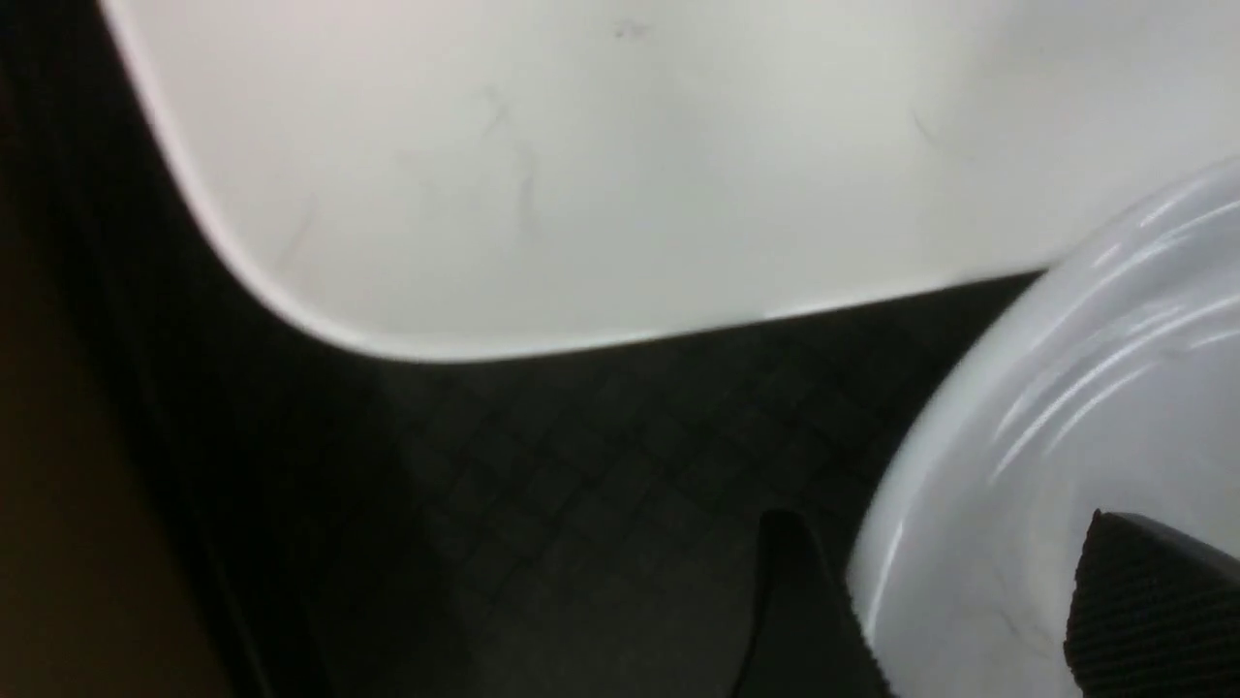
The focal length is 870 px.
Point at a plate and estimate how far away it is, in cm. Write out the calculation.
Pixel: (630, 164)
Opposite edges: (177, 180), (1168, 180)
Apparent size = 1168 - 177 = 991 px
Physical size ≈ 14.3 cm
Depth = focal length × physical size / apparent size = 870 × 14.3 / 991 = 12.6 cm
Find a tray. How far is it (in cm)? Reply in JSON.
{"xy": [582, 486], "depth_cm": 16.2}
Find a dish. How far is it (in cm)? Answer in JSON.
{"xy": [1067, 389], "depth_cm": 13.3}
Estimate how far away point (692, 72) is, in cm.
12.8
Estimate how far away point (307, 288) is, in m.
0.139
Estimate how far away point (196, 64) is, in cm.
12.9
